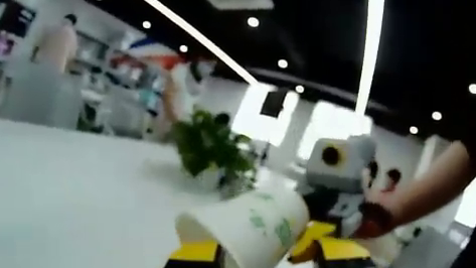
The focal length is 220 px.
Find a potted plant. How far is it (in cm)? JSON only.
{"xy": [213, 155], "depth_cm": 79.6}
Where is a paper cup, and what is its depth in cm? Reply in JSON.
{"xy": [256, 226], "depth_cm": 12.2}
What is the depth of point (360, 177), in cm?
23.3
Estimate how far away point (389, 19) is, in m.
1.940
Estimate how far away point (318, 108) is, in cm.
539.6
